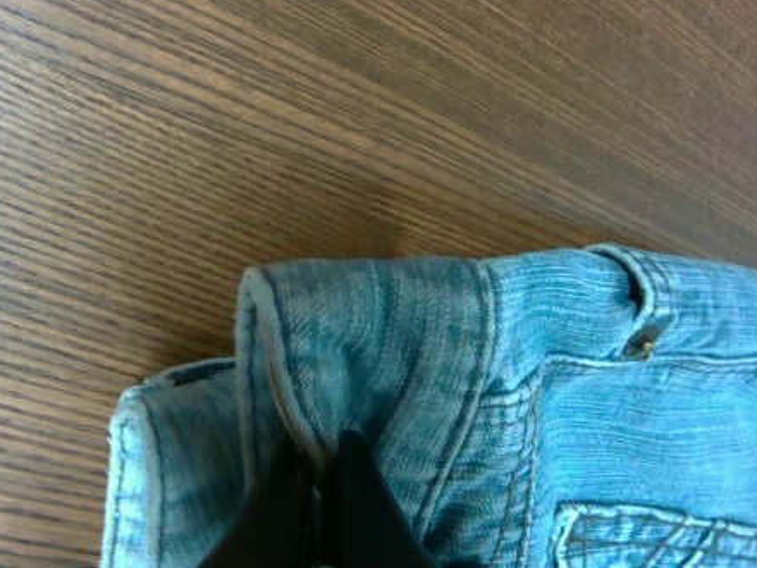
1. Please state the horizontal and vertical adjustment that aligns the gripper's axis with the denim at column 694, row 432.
Move the gripper 0.120 meters to the right and 0.057 meters down.
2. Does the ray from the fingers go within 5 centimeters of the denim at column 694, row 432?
no
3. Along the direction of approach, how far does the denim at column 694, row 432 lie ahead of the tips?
0.066 meters in the pointing direction.
